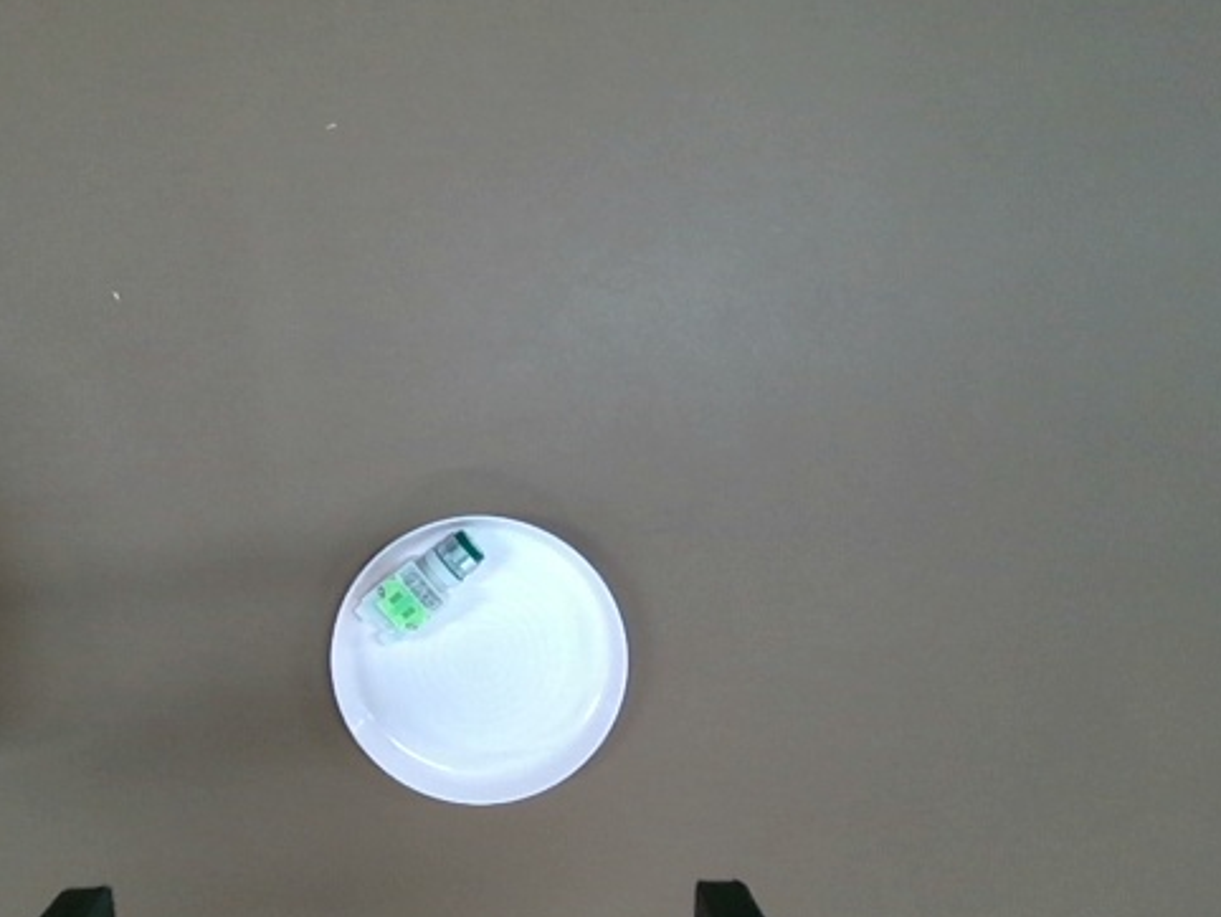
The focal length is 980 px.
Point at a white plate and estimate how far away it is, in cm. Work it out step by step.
Pixel: (485, 708)
Edge pixels: (333, 661), (626, 661)
Size in the image = 626 − 333 = 293 px
Real size ≈ 18.4 cm
Distance from the camera = focal length × real size ÷ size in the image = 980 × 18.4 ÷ 293 = 61.5 cm
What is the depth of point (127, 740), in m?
0.640
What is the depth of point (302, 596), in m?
0.624
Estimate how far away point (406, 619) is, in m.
0.594
